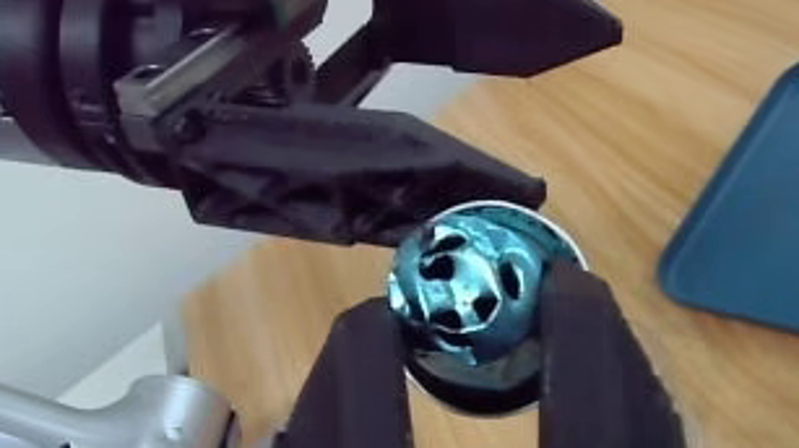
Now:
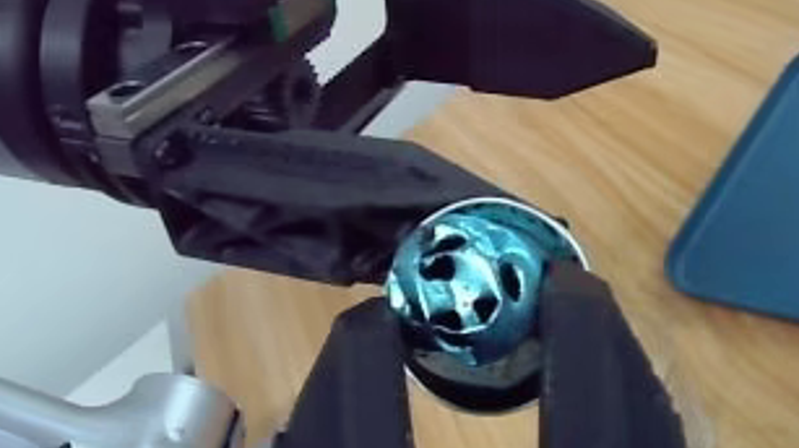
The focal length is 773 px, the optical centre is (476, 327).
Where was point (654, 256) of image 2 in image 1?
[646, 264]
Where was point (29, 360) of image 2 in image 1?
[23, 361]
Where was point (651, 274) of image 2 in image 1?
[644, 281]
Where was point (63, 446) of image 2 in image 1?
[62, 447]
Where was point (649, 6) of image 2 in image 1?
[642, 19]
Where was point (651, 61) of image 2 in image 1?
moved
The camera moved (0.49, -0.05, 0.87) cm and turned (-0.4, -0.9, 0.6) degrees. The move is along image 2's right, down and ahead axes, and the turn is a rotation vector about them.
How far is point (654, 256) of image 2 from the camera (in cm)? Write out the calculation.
Same point in image 1: (646, 264)
Lens distortion: small
Corrected for the turn = (646, 264) rotated by (0.4, 0.9, -0.6) degrees = (658, 256)
Shift in x = 658 - 654 = 4 px, too small to triangulate
Depth: about 53.0 cm
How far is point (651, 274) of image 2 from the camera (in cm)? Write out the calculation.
Same point in image 1: (644, 281)
Lens distortion: small
Corrected for the turn = (644, 281) rotated by (0.4, 0.9, -0.6) degrees = (656, 274)
Shift in x = 656 - 651 = 5 px, too small to triangulate
Depth: about 52.1 cm
